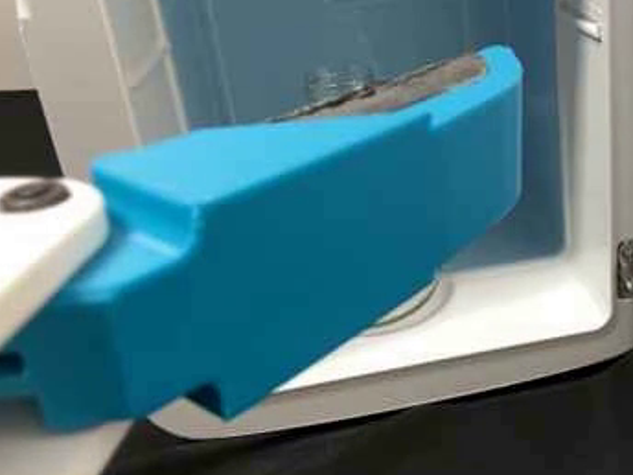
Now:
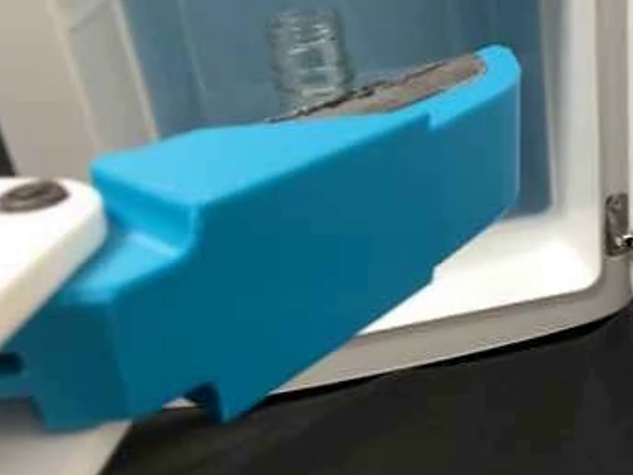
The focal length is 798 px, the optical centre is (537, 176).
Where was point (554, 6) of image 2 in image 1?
[571, 67]
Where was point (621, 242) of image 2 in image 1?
[631, 285]
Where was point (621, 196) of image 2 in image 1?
[631, 242]
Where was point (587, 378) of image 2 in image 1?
[600, 416]
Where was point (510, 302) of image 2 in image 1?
[527, 342]
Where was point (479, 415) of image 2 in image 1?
[497, 450]
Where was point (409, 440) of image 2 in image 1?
[430, 474]
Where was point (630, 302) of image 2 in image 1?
out of view
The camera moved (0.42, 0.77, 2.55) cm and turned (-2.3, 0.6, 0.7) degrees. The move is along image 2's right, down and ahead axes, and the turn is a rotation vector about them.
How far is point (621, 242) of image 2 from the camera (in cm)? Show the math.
Same point in image 1: (631, 285)
Lens distortion: small
Without the rotation = (631, 285) rotated by (2.3, -0.6, -0.7) degrees = (623, 251)
Disparity in y = 251 - 242 = 9 px, too small to triangulate
Estimated depth ≈ 39.0 cm
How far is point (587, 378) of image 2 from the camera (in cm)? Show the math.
Same point in image 1: (600, 416)
Lens distortion: small
Without the rotation = (600, 416) rotated by (2.3, -0.6, -0.7) degrees = (594, 381)
Disparity in x = 594 - 587 = 7 px, too small to triangulate
Estimated depth ≈ 38.9 cm
